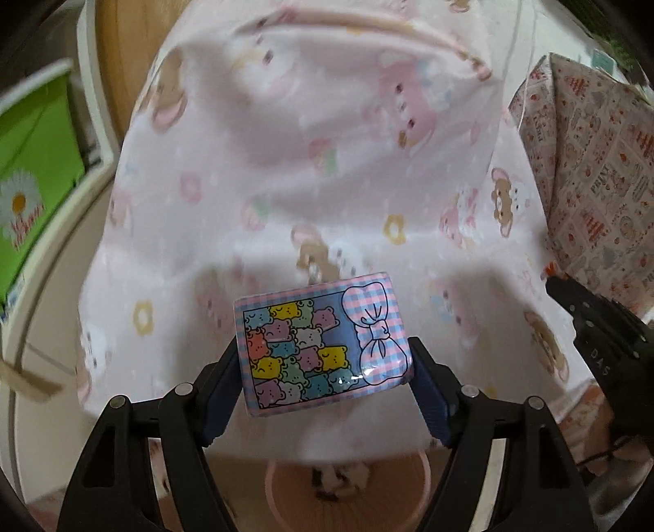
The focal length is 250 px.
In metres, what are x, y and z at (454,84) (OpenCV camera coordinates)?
(0.098, -0.143, 0.132)

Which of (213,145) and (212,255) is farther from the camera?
(212,255)

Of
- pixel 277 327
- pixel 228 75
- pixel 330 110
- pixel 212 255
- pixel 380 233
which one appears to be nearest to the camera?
pixel 277 327

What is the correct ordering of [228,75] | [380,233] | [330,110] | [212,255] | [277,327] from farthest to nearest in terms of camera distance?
[380,233]
[212,255]
[330,110]
[228,75]
[277,327]

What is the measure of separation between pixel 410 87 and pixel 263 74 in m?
0.107

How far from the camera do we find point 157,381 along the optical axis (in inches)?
6.04

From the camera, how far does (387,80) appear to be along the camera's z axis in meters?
0.139

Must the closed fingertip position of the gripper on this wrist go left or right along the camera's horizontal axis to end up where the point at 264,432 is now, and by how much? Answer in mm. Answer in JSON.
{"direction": "left", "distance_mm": 41}

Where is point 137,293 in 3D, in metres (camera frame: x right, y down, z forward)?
(-0.179, 0.019, 0.190)

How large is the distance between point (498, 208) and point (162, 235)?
38.7 cm

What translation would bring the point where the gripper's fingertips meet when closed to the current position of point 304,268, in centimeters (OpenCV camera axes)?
(-1.9, -3.9, 9.8)

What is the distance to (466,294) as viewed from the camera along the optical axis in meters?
0.220

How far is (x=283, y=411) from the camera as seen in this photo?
0.085m

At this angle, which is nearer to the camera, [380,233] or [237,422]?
[237,422]

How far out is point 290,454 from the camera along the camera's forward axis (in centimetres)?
13.6

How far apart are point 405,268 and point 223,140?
19.9 centimetres

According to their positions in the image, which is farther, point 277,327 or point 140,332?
point 140,332

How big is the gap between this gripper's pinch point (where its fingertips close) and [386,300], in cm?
4.3

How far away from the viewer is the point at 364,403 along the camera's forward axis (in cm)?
16.0

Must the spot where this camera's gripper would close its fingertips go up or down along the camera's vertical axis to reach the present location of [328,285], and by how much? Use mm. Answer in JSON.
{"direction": "up", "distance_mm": 30}

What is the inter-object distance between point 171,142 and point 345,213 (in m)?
0.167

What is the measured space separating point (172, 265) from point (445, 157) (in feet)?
0.885

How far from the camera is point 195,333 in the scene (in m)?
0.183

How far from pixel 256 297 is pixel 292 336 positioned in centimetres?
2.3

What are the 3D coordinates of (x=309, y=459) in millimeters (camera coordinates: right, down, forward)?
(-11, 125, 135)

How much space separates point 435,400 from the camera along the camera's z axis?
0.241 ft

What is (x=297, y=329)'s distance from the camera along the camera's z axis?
0.322ft
